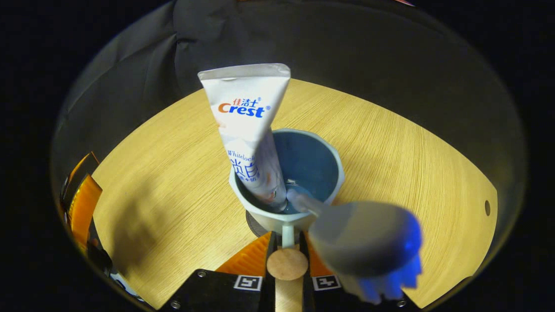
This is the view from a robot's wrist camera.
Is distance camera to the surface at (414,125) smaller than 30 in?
Yes.
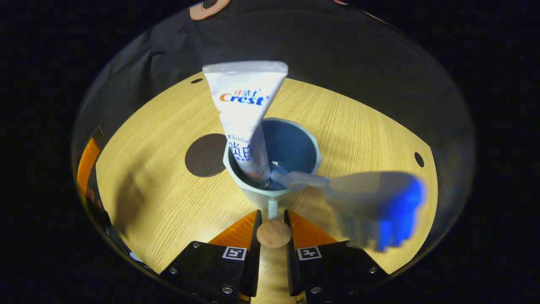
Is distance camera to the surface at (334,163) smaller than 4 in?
No.
